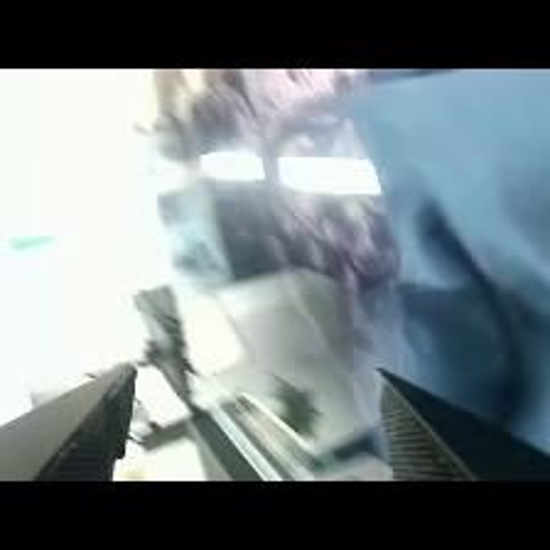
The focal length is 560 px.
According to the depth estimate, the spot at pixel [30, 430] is 4.5 in from the camera.
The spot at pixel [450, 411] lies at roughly 5.3 in from the camera.
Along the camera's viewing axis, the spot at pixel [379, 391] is 6.5 in out.
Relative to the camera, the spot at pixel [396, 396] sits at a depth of 5.9 in.
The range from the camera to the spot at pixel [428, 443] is 5.1 in.
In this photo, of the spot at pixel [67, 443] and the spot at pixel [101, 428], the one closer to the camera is the spot at pixel [67, 443].
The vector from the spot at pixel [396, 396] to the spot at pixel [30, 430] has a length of 3.6 in.
